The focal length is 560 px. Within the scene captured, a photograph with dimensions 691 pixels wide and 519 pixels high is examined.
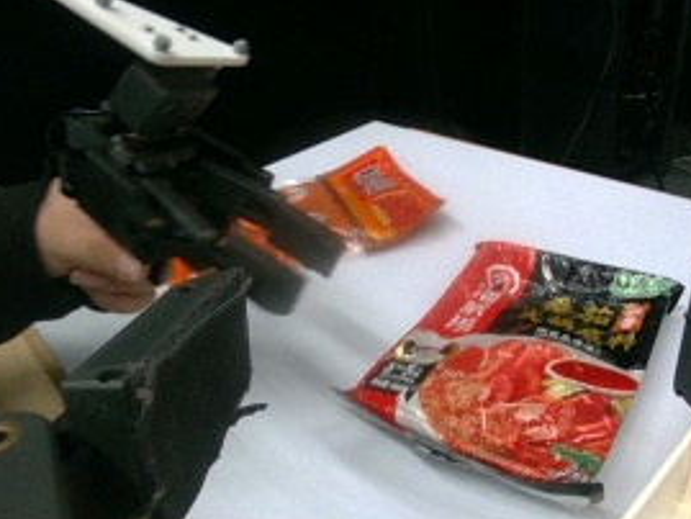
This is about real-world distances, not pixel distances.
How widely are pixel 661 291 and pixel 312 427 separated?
0.805 feet

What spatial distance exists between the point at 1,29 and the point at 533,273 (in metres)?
1.03

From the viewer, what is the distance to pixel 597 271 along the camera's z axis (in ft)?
1.26

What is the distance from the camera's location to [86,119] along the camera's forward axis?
0.925 feet

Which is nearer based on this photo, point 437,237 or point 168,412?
point 168,412

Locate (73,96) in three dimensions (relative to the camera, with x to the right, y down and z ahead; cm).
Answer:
(-51.7, -31.2, 113.9)

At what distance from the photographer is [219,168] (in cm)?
31.0

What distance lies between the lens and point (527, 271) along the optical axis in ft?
1.33

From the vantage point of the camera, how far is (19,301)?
34.2cm

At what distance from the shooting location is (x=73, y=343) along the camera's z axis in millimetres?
466

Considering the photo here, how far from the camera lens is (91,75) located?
1.15 metres

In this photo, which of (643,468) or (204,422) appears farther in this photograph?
(643,468)

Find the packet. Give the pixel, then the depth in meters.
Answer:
(520,360), 0.315 meters

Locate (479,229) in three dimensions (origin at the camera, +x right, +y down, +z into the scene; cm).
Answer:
(12.5, -2.7, 51.1)

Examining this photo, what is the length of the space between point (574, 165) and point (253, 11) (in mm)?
1027

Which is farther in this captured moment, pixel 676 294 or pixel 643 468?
pixel 676 294

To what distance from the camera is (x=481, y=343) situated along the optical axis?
33.6 centimetres

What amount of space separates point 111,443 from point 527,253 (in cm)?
38.3
